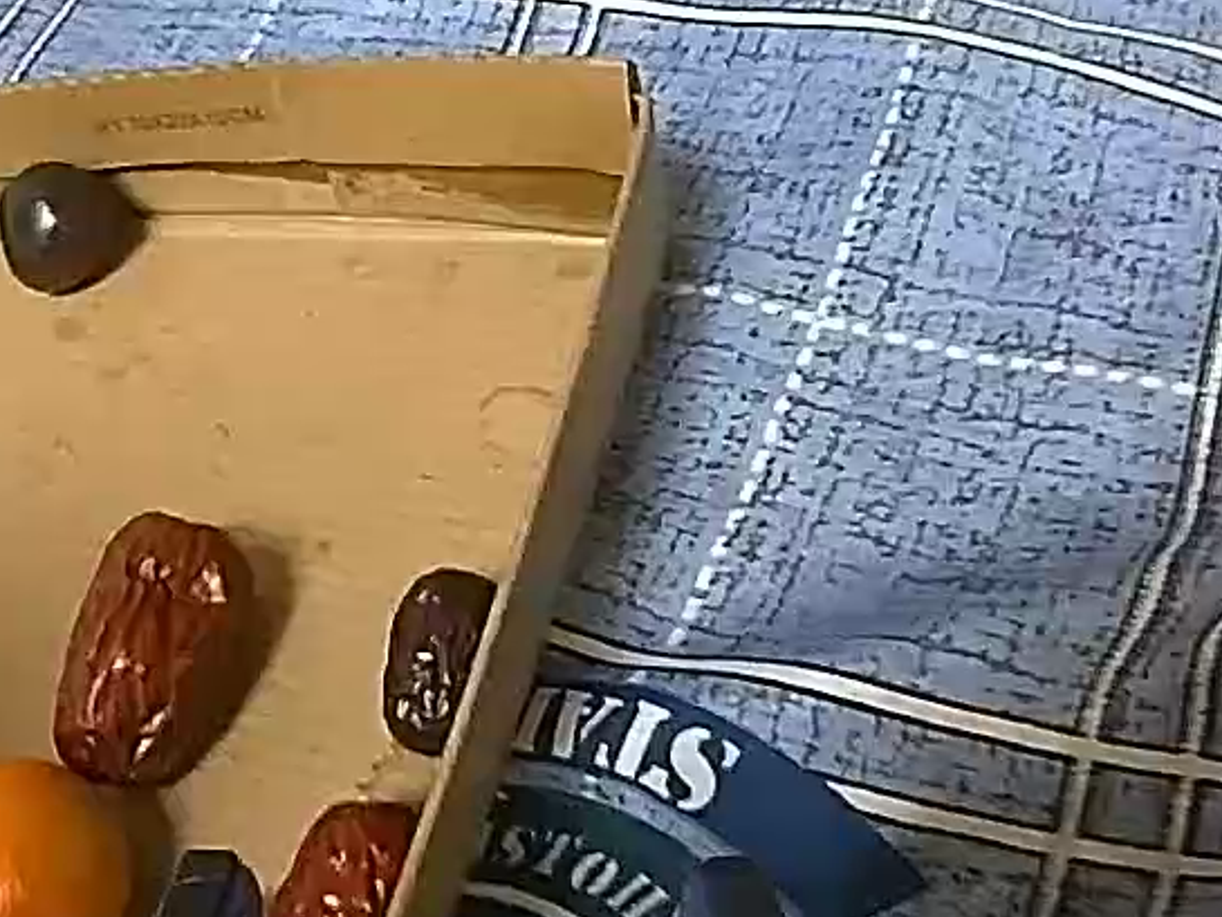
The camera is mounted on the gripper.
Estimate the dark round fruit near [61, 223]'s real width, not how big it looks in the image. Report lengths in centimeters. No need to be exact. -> 3cm
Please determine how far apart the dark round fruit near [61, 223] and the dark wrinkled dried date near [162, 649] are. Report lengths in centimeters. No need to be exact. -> 11cm
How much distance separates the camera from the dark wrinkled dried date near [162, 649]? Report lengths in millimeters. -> 205mm
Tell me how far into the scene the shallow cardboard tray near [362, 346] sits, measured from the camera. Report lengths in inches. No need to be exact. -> 10in
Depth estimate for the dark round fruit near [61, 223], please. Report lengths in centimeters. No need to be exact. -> 27cm
